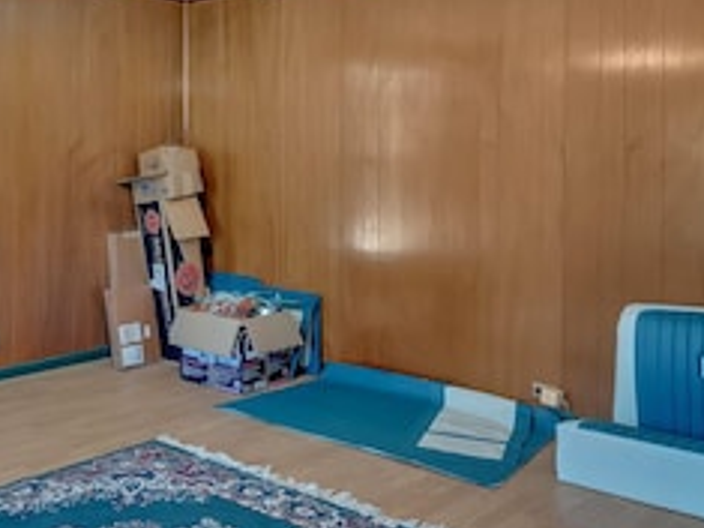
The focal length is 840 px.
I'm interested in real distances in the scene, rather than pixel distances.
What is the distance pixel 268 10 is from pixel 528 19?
1905mm

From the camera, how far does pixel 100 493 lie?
3.53 m

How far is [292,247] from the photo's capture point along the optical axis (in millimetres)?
5941

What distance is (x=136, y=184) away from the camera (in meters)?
5.78

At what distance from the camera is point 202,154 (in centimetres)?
630

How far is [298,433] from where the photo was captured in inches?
178

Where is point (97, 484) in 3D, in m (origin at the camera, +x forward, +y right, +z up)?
(3.62, -1.12, -0.95)

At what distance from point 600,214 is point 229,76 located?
2783 millimetres

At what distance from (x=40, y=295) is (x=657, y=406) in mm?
3605

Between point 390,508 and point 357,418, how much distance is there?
1174 millimetres

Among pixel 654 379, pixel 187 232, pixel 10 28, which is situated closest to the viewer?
pixel 654 379

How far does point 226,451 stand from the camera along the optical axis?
13.6 feet

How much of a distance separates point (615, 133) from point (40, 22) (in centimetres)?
353

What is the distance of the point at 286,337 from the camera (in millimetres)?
5522

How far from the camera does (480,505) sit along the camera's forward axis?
3750 millimetres

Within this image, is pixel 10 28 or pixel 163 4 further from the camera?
pixel 163 4

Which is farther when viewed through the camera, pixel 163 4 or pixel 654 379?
pixel 163 4

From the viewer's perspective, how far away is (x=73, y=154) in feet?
18.0

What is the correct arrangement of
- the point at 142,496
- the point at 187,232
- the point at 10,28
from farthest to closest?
1. the point at 187,232
2. the point at 10,28
3. the point at 142,496

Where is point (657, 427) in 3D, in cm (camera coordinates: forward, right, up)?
(418, 130, -69)

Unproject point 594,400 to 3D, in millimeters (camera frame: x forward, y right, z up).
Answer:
(4842, 1203, -680)

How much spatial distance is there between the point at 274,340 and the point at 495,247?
147 cm

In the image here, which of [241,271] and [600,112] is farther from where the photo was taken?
[241,271]
